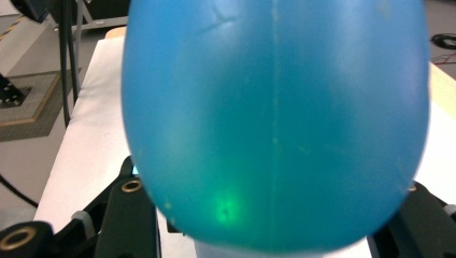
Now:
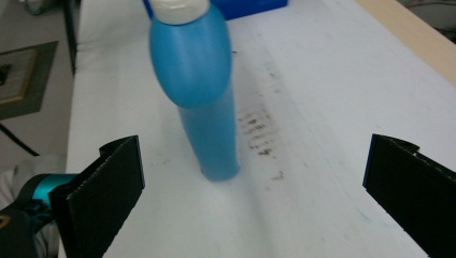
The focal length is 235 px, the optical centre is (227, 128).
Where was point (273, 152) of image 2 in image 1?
out of view
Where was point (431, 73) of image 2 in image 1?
out of view
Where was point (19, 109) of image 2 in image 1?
[29, 131]
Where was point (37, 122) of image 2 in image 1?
[43, 146]
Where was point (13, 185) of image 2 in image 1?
out of view
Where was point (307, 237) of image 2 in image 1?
out of view
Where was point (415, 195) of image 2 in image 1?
on the gripper
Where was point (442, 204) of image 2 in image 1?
on the gripper
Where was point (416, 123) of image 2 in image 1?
out of view
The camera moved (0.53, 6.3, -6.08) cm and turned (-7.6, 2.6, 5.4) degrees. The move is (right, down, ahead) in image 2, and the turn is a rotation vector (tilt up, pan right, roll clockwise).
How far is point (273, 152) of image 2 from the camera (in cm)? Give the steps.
Match in image 1: out of view, so can't triangulate
Estimated depth ≈ 27.4 cm
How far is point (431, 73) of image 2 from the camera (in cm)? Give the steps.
Match in image 1: out of view, so can't triangulate
Estimated depth ≈ 31.4 cm
